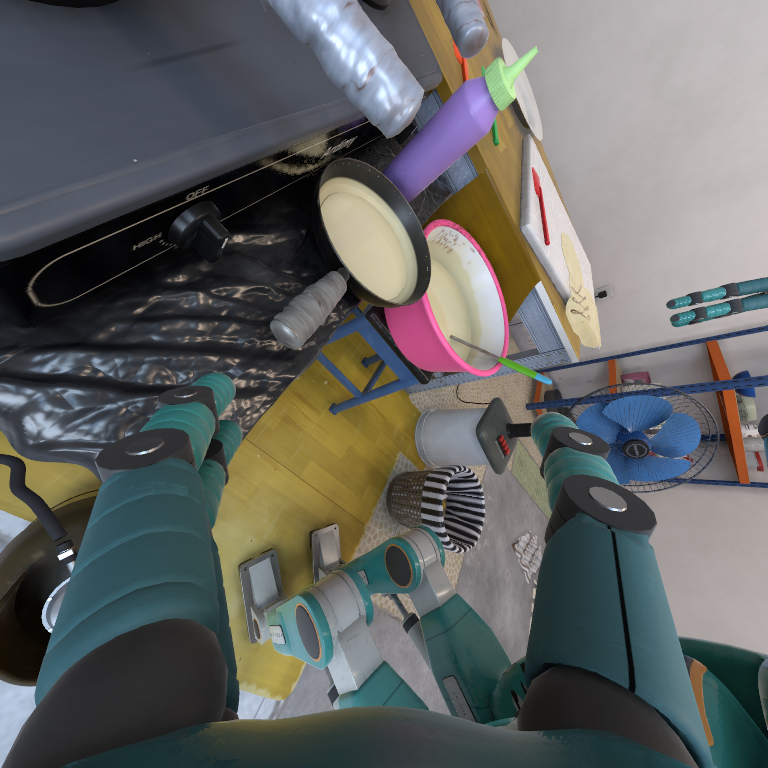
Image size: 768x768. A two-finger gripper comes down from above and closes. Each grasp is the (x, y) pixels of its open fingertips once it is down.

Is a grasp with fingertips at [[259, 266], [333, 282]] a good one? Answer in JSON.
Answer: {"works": false, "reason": "slips"}

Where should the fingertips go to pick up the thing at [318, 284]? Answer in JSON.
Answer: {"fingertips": [[284, 291], [325, 332]]}

